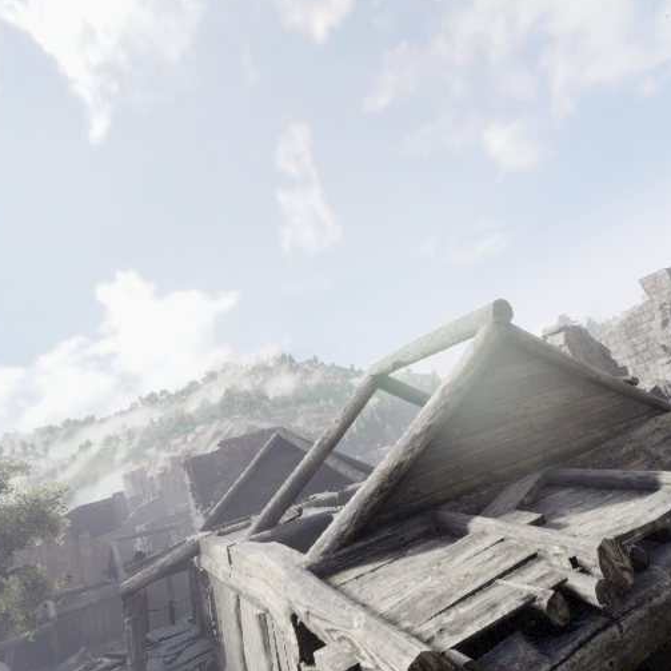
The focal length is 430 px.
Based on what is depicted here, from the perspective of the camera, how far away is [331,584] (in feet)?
15.9

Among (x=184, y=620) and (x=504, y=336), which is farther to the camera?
(x=184, y=620)

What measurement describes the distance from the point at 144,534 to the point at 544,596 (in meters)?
40.1

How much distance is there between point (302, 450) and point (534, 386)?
1402 cm

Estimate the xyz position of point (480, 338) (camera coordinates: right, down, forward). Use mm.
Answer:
(2417, 56, 7444)

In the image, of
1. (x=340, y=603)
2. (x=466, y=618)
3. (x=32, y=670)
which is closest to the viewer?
(x=466, y=618)

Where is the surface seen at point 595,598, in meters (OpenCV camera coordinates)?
(2.17, 2.22, 3.81)

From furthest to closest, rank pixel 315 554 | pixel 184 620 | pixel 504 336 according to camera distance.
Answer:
1. pixel 184 620
2. pixel 504 336
3. pixel 315 554

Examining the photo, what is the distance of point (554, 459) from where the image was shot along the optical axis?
7.45 metres

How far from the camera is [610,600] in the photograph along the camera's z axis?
3.85 m

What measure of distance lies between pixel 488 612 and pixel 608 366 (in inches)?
519

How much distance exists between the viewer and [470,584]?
4.19 m

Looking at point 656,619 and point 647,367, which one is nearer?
point 656,619

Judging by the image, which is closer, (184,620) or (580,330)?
(580,330)

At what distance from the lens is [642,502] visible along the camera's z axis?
5.35 meters

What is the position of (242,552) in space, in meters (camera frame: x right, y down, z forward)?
(-1.70, 3.90, 7.55)

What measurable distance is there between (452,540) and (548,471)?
8.51ft

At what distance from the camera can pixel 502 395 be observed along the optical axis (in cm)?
740

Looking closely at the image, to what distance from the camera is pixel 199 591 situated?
14198mm

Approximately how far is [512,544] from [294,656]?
2.74 m

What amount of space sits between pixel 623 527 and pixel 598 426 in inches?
150

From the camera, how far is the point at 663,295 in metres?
23.4

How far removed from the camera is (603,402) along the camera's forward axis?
839cm
